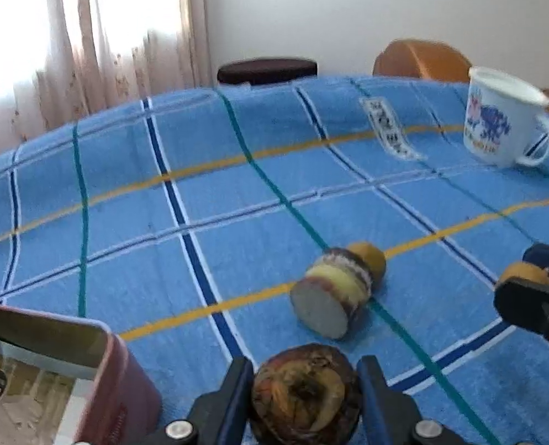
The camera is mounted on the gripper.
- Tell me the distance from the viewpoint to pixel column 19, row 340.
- 14.0 cm
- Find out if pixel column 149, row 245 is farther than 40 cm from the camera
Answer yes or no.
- No
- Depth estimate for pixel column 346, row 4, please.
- 194.5 cm
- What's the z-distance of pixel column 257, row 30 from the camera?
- 214.6 cm
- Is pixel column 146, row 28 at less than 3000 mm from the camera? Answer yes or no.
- Yes
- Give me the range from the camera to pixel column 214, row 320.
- 16.6 cm
